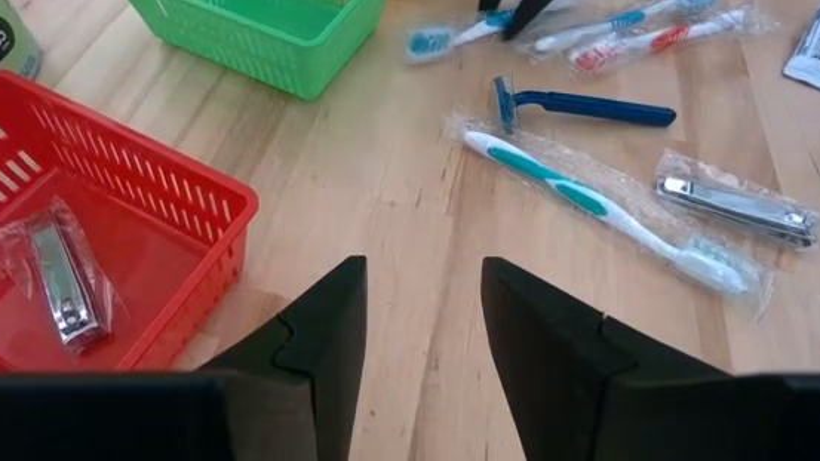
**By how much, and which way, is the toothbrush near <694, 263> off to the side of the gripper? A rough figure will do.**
145 mm right, approximately.

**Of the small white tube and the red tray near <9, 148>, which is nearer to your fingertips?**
Closer one's the red tray.

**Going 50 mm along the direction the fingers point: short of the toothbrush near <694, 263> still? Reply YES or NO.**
YES.

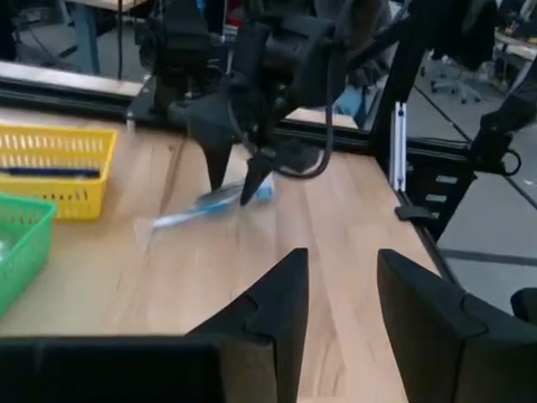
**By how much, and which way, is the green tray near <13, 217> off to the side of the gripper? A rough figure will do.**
274 mm left, approximately.

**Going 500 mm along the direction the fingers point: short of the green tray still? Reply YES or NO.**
NO.

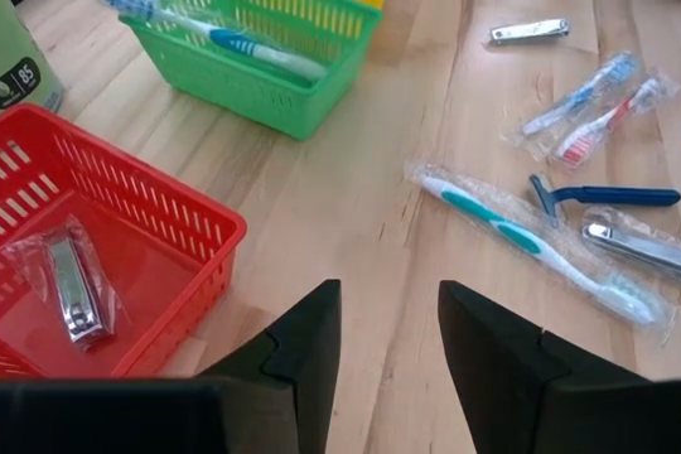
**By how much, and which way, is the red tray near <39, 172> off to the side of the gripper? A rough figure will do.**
194 mm left, approximately.

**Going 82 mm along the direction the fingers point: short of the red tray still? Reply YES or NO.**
YES.

